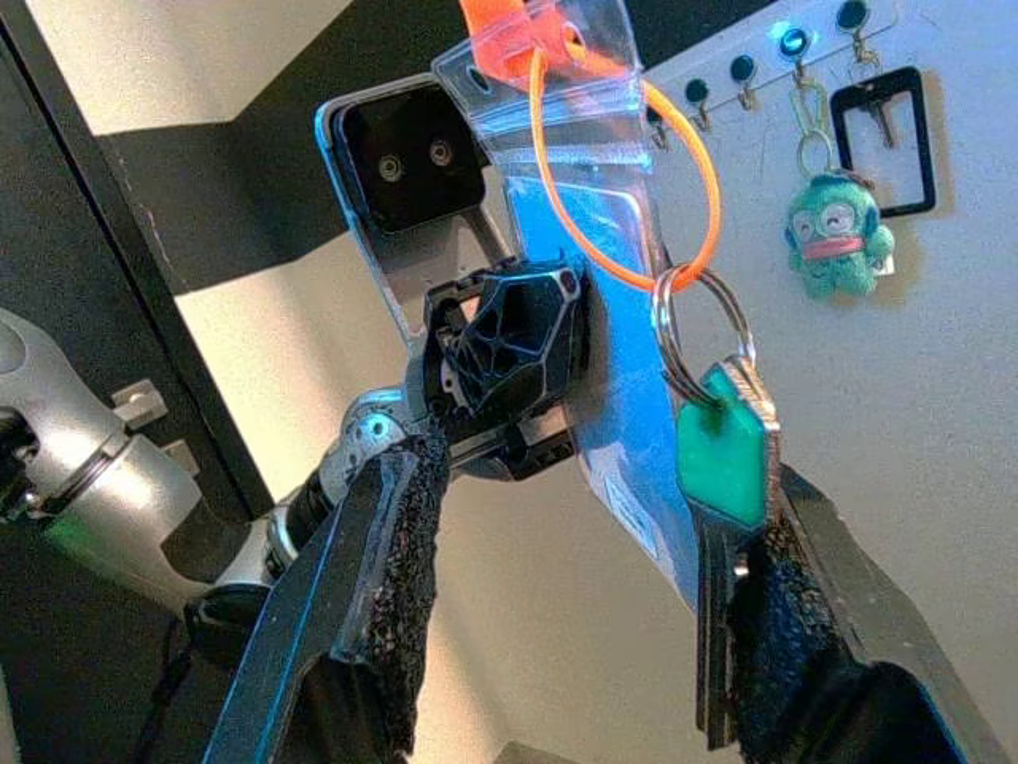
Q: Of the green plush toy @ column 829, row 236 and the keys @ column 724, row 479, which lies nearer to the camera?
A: The keys
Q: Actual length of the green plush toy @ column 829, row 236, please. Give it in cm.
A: 9.5 cm
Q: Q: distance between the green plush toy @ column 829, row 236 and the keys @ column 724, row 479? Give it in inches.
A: 18.5 in
